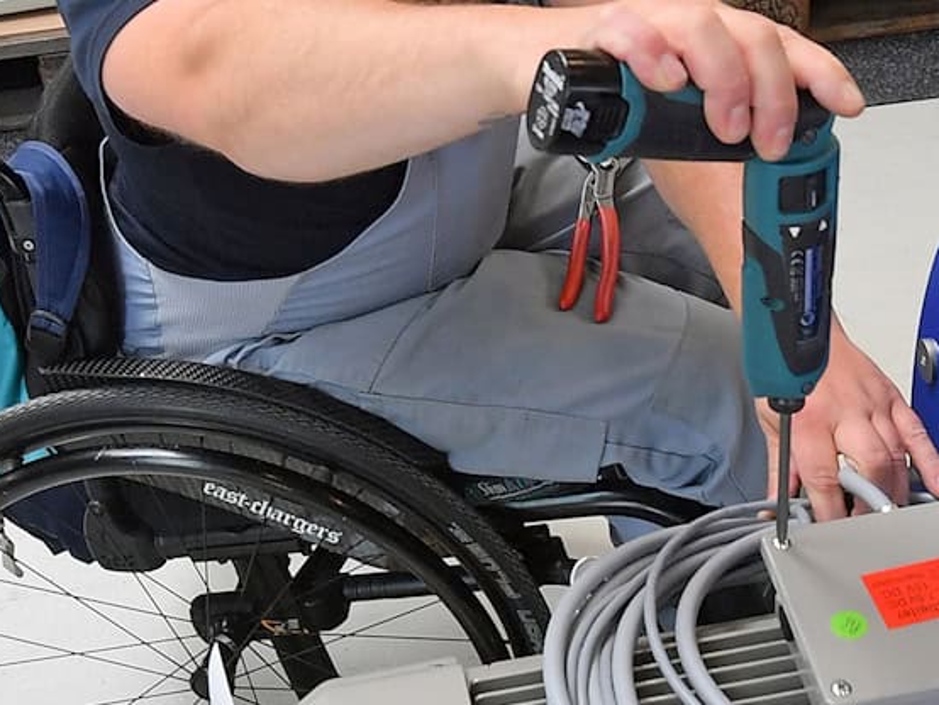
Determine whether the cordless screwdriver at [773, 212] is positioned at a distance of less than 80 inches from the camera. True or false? True.
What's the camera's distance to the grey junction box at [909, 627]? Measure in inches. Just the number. 61.3
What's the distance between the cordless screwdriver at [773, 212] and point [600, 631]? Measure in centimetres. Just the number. 32.0
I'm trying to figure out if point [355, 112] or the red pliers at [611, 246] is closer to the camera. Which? point [355, 112]
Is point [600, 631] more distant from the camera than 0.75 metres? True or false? True.
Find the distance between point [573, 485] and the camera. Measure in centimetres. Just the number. 203.3
